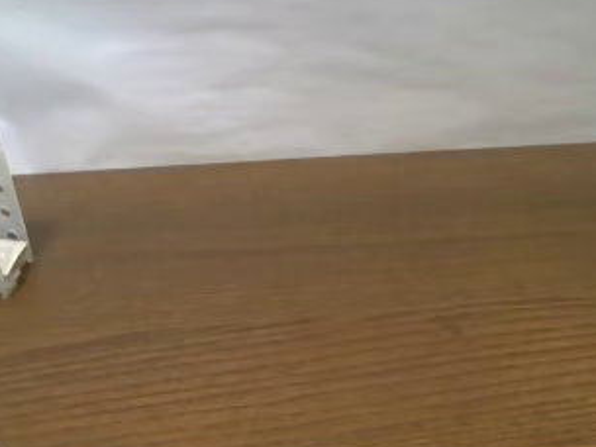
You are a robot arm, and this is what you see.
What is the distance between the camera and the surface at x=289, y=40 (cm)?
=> roughly 58.4 cm
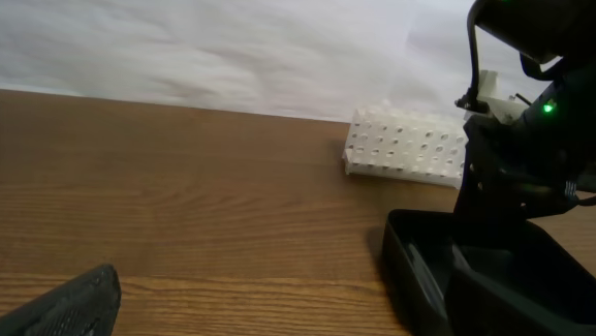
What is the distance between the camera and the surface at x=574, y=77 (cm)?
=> roughly 22.2 cm
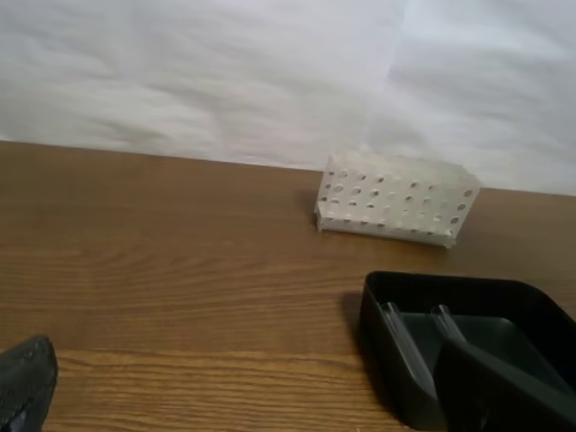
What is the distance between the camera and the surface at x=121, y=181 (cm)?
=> roughly 50.9 cm
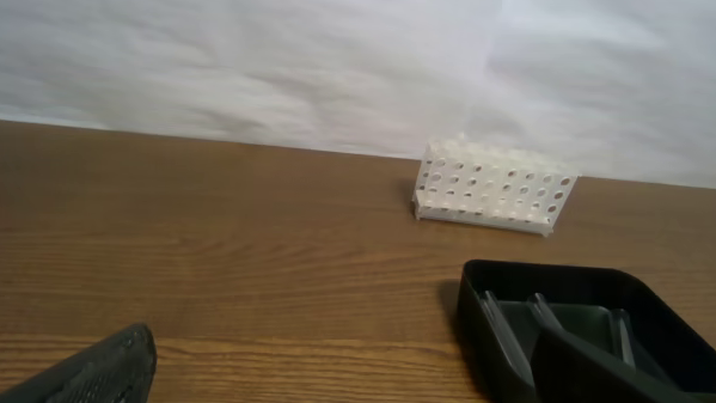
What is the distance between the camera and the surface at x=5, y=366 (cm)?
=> roughly 24.7 cm
